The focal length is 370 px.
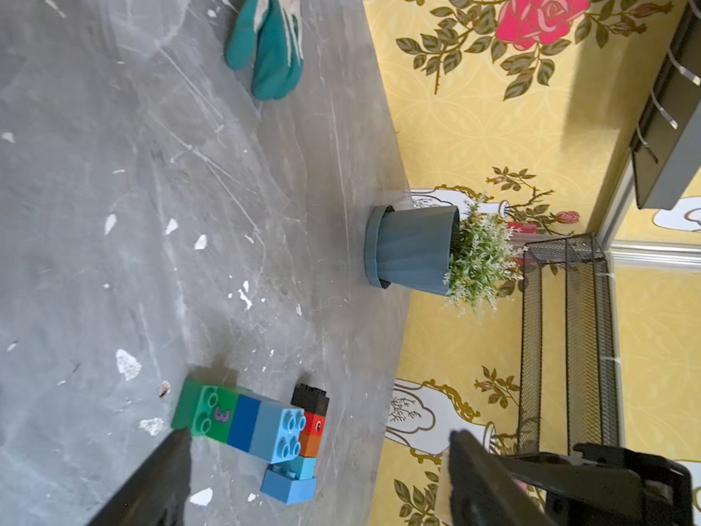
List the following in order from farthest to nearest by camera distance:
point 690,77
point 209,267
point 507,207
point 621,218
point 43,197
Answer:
1. point 507,207
2. point 621,218
3. point 690,77
4. point 209,267
5. point 43,197

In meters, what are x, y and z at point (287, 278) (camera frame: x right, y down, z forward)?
(-0.067, 0.014, 0.380)

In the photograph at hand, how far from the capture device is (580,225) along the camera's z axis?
88.3cm

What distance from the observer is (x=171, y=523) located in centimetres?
8.4

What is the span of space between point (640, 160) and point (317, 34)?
50.7cm

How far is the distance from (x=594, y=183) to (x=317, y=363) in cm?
65.1

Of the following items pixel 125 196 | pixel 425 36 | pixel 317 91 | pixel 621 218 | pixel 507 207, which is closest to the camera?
pixel 125 196

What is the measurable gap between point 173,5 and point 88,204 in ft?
0.438

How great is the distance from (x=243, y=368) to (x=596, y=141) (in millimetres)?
692

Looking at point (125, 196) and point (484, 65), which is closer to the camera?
point (125, 196)

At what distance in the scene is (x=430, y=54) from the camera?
597 millimetres

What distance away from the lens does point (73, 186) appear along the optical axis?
0.174 meters

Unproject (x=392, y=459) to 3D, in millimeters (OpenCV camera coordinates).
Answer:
(85, 395, 838)

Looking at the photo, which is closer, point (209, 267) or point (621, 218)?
point (209, 267)

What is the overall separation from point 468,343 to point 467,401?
0.119m

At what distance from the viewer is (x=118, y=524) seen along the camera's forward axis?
62 millimetres

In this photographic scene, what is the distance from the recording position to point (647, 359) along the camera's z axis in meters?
0.806

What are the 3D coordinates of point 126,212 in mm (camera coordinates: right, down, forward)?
(-132, -28, 203)

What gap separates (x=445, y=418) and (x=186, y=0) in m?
0.846

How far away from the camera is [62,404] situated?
0.595 ft

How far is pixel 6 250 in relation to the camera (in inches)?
5.95

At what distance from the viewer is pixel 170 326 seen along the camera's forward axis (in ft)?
0.796
